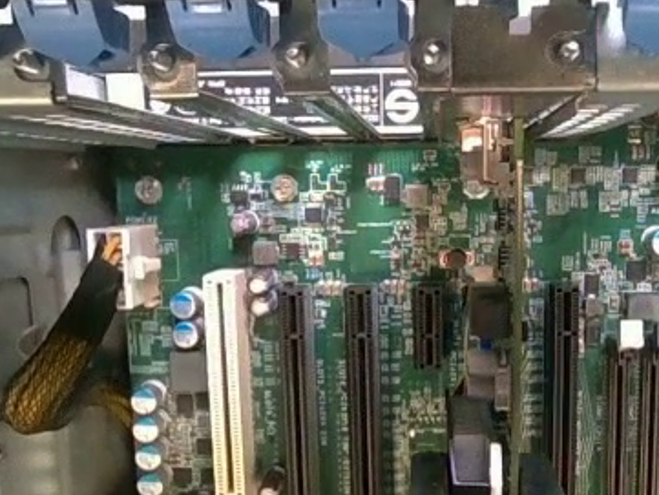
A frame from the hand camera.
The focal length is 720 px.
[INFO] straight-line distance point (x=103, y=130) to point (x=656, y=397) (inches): 7
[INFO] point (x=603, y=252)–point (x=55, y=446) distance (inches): 7
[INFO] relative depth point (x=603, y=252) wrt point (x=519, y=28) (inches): 4
